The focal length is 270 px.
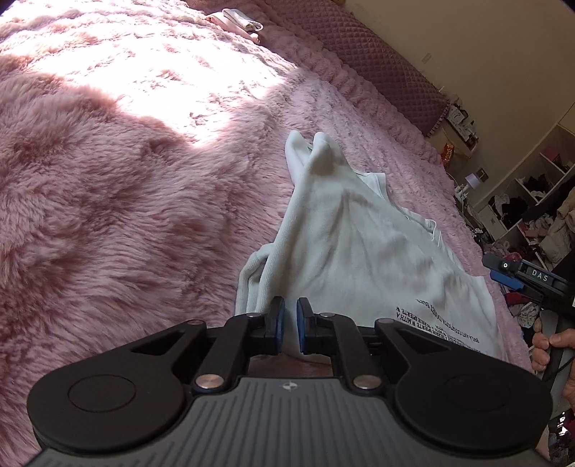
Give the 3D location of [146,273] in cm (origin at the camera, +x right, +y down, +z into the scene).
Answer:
(-6.5, 1.5, 11.1)

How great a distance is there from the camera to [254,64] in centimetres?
54.3

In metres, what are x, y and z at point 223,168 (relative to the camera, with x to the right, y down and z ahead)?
(-0.048, -0.053, 0.193)

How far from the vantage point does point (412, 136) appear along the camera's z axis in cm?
143.4

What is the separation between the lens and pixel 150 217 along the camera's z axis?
0.424ft

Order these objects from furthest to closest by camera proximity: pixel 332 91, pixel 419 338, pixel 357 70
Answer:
pixel 357 70, pixel 332 91, pixel 419 338

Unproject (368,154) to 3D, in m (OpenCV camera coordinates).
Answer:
(0.184, -0.194, 0.570)

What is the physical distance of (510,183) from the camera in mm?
2160

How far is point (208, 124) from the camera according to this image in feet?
0.732

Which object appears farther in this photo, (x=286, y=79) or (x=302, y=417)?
(x=286, y=79)

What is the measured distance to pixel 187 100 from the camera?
0.224 metres

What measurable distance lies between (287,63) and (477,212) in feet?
8.799

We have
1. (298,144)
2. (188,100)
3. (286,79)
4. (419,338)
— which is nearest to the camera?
(419,338)

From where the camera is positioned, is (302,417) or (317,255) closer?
(302,417)

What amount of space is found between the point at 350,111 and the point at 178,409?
1131mm

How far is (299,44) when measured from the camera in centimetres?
119.2

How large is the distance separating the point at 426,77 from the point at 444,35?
1.497ft

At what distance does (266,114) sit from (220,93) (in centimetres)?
6.6

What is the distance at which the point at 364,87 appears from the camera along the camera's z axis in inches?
58.04

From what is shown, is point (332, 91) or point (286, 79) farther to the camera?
point (332, 91)

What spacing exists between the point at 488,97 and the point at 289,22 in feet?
6.097

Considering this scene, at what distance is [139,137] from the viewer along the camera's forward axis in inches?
6.16
